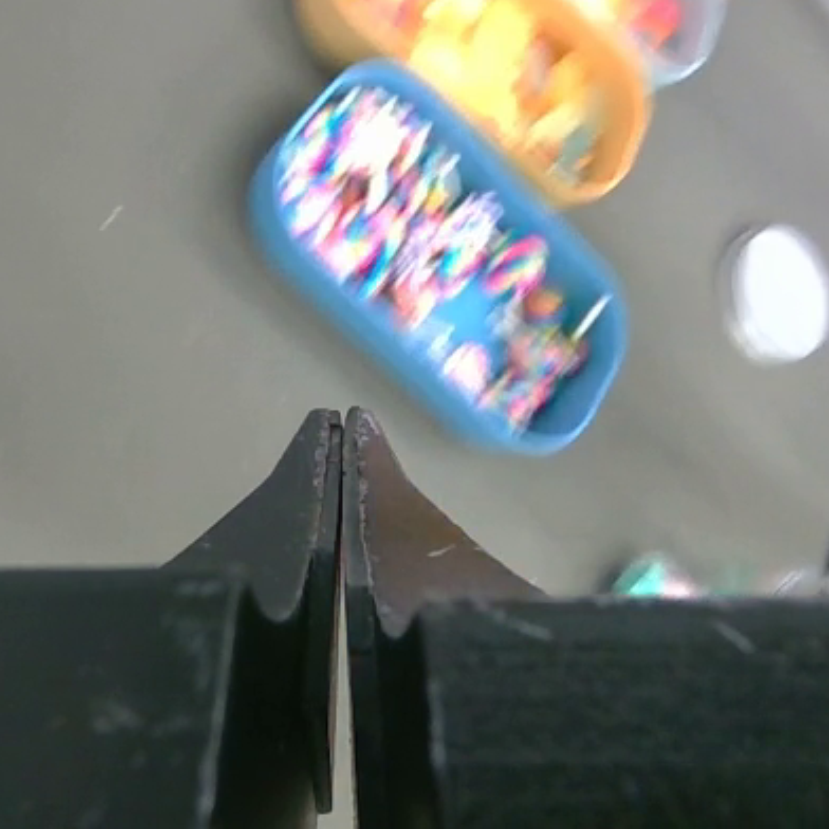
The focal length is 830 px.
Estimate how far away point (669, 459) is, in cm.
46.1
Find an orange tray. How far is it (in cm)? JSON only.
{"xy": [347, 28], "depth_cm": 38.0}
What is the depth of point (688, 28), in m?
0.488
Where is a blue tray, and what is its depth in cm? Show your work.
Pixel: (576, 269)
Edges: (367, 350), (524, 187)
Span in pixels = √((524 - 367)² + (350 - 187)²) = 226 px
Real span ≈ 10.9 cm
Depth = focal length × real span / span in pixels = 830 × 10.9 / 226 = 40.0 cm
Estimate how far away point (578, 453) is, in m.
0.432
